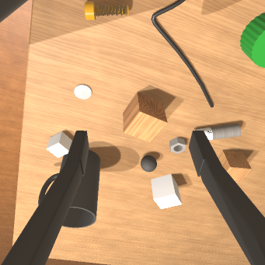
Looking at the image, is the coin @ (82,92) situated on the gripper's left or right?
left
Looking at the image, is the nut situated on the gripper's left or right?
right
Looking at the image, is the battery situated on the gripper's left or right?
right
